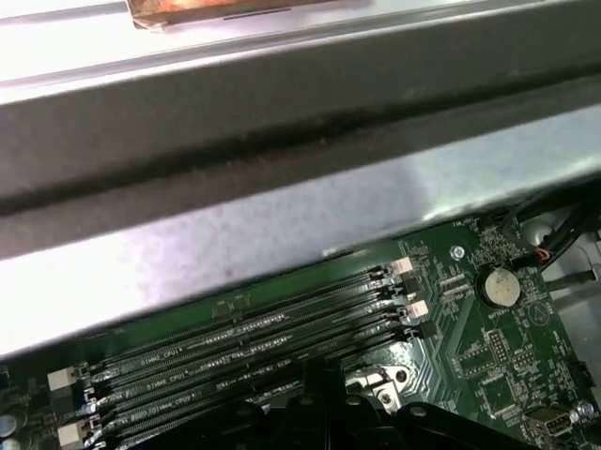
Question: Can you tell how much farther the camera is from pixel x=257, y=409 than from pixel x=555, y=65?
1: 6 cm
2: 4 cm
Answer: 1

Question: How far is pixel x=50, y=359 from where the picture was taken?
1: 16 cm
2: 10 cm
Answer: 1

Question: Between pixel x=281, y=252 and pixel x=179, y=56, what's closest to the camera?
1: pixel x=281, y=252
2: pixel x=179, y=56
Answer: 1

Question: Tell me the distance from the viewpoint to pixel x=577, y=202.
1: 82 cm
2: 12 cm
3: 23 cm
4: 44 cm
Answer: 3

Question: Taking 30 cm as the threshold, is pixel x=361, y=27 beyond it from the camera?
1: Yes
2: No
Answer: 2

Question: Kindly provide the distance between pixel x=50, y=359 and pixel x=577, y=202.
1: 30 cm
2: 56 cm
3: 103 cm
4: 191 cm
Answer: 1

